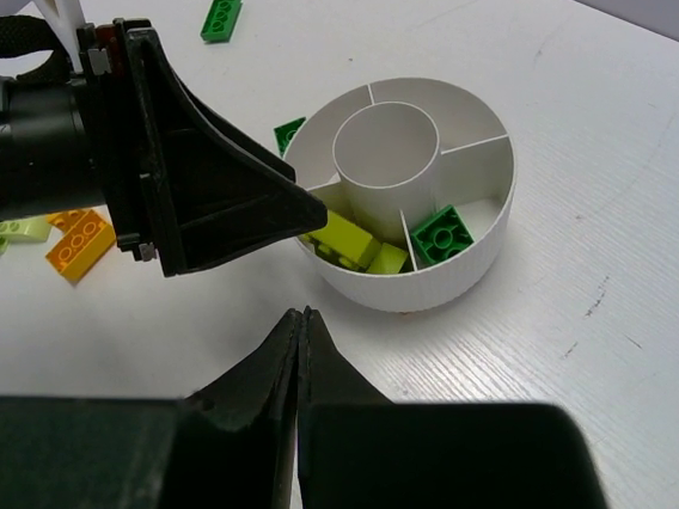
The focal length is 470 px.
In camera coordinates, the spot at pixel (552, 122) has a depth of 0.392 meters.
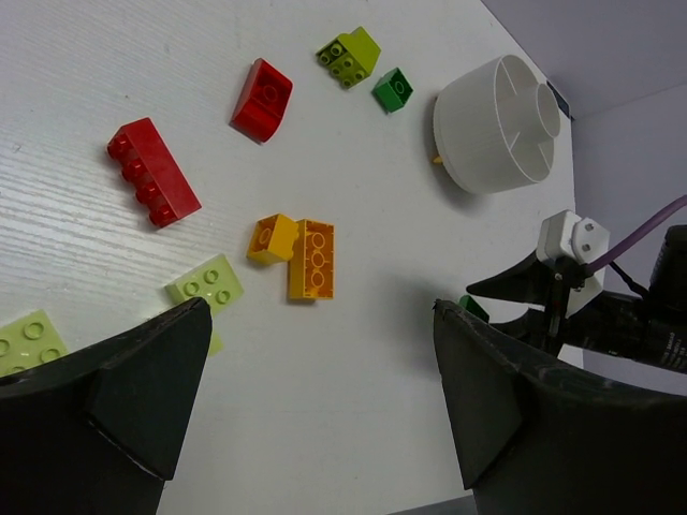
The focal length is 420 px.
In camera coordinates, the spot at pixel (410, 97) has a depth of 0.494 meters.
